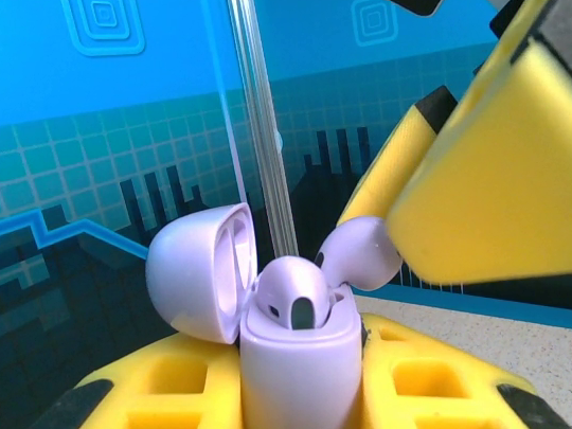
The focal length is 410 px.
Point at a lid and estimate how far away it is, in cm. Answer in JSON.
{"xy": [202, 256], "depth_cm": 6.6}
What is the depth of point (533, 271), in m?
0.06
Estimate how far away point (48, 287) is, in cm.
52.6
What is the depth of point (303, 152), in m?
0.82
